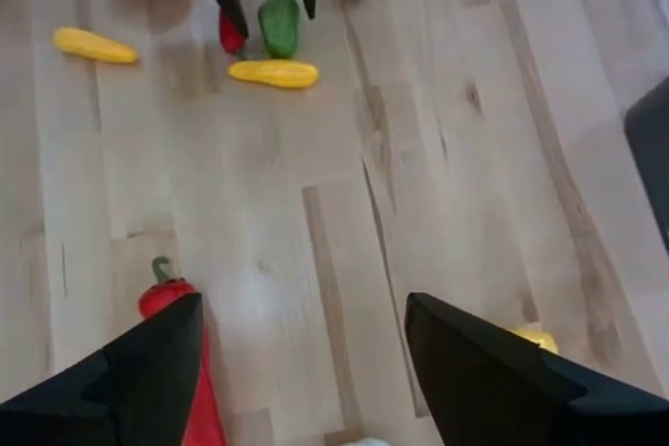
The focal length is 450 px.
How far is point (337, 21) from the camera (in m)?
0.32
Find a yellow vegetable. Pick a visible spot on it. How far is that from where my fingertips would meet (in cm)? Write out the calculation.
Where the fingertips would meet: pixel (317, 317), depth ≈ 10.9 cm
Yellow vegetable: pixel (78, 41), depth ≈ 31.0 cm
Ahead = object depth − fingertip depth = 31.0 − 10.9 = 20.1 cm
Right of the fingertips ≈ -14.8 cm
Down from the fingertips ≈ -15.9 cm
Distance = √(ahead² + right² + down²) = √(20.1² + (-14.8)² + (-15.9)²) = 29.6 cm
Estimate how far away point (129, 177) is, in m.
0.30
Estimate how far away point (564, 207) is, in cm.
28.5
